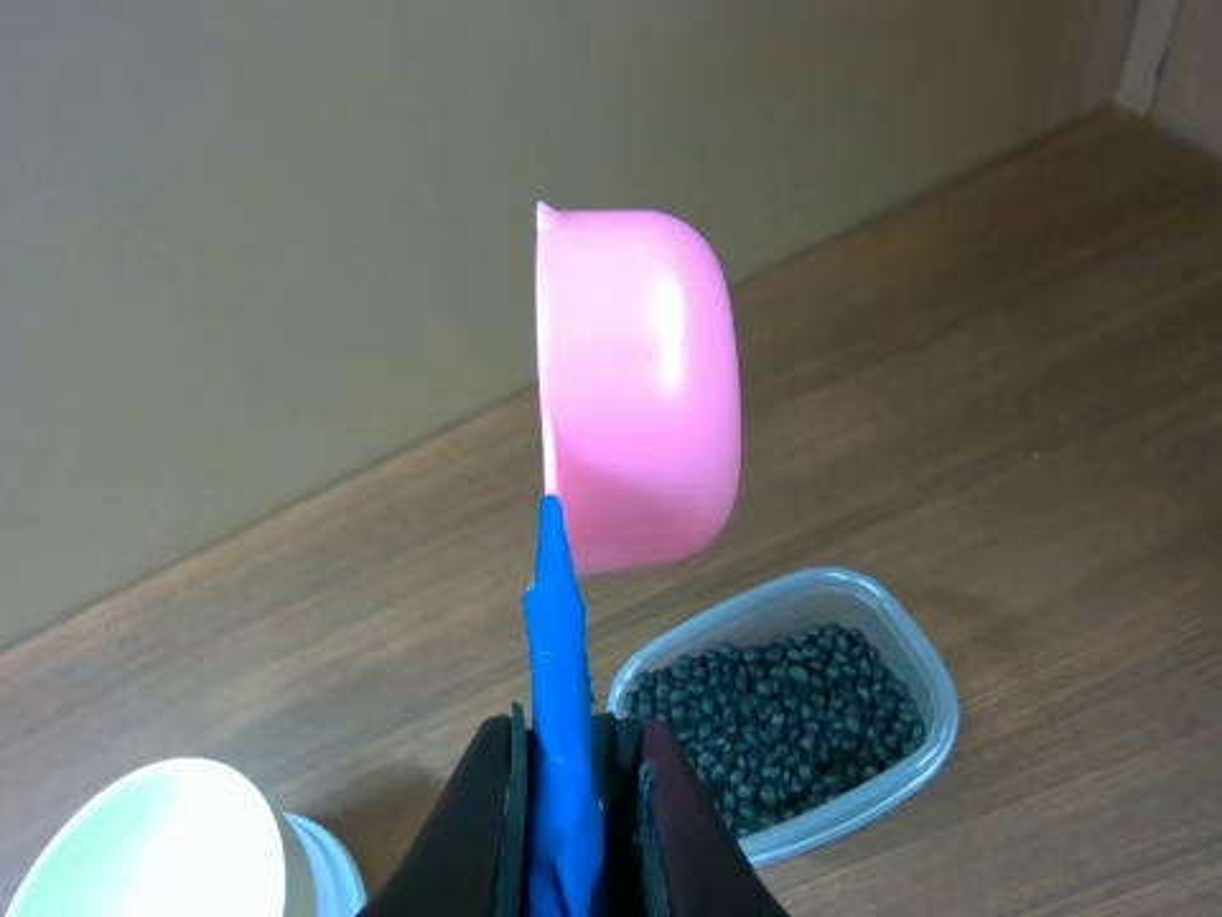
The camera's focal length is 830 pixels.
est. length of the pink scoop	6 cm
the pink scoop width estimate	3 cm
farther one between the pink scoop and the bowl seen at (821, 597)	the bowl
